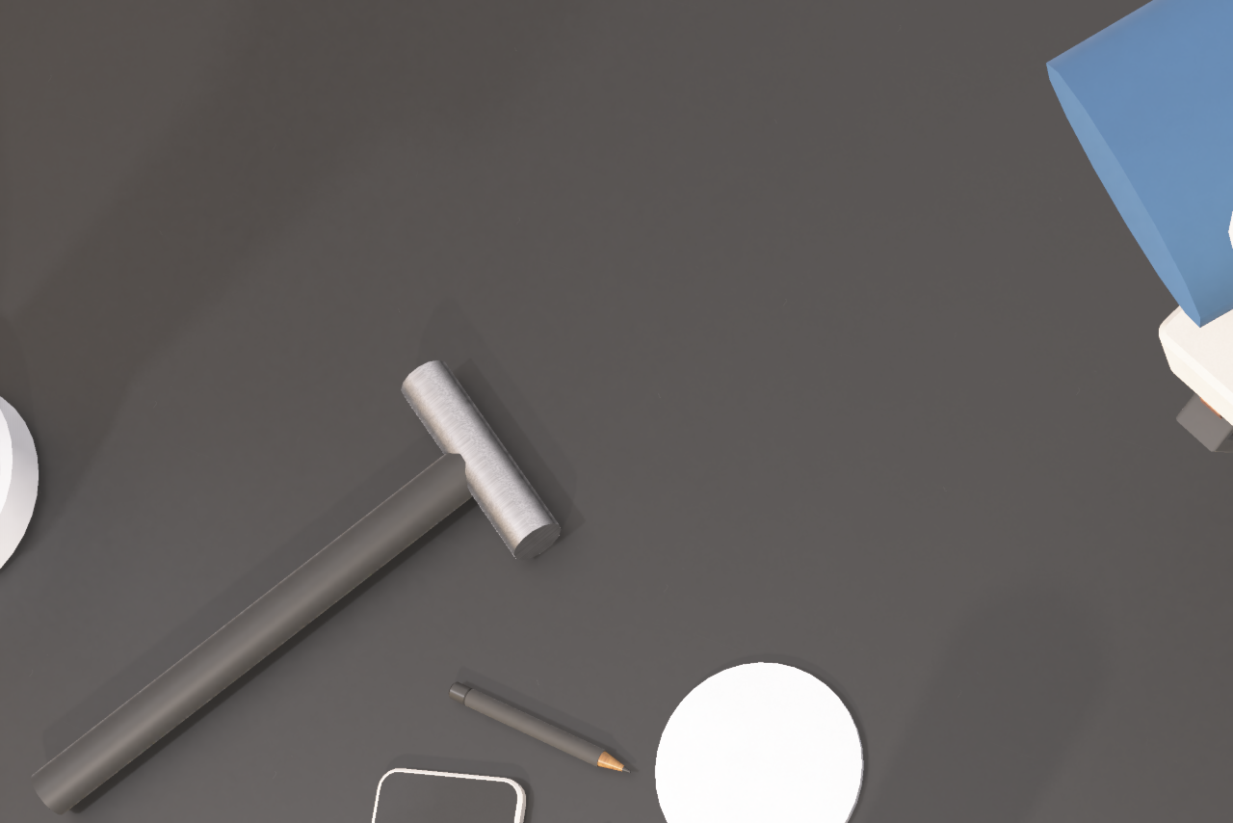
sensor-to-point <213, 445> distance ... 4.6 ft.
the hammer at <321, 582> depth from viewpoint ... 4.3 ft.
point-to-point distance the pen at <534, 727>–the hammer at <321, 582> ... 0.4 ft.
depth at the pen at <534, 727> ... 4.2 ft.
